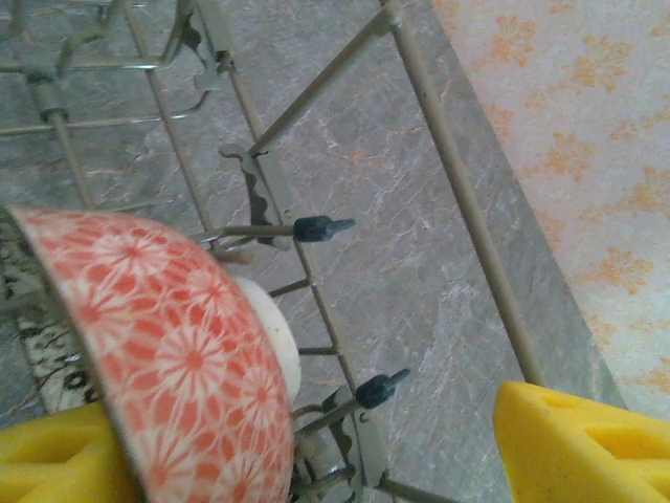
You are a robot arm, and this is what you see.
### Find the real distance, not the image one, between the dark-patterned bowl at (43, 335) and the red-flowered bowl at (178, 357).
0.102 meters

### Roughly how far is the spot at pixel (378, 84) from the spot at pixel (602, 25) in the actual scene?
0.233 meters

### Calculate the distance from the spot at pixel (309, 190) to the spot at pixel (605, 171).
0.343 meters

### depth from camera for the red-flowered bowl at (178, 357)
0.073 meters

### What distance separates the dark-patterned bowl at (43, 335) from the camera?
0.141 meters

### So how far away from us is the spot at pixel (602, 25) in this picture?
0.387 meters

